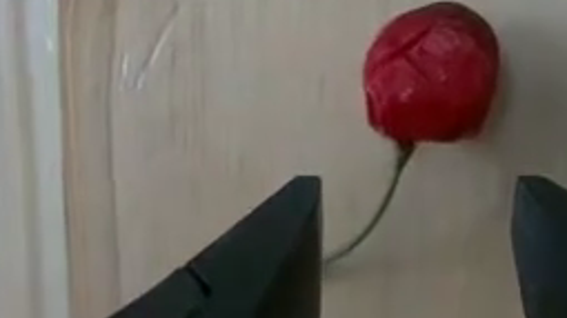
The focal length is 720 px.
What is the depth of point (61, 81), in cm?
15.1
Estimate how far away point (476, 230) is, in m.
0.125
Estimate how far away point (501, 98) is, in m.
0.125
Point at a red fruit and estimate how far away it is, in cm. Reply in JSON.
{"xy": [432, 58], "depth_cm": 11.1}
